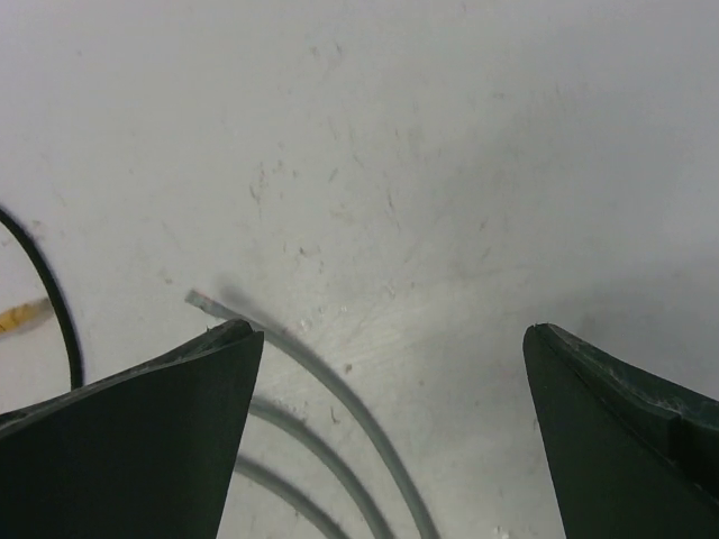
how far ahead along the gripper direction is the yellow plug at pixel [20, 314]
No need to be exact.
10 centimetres
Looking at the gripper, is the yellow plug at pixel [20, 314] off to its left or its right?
left
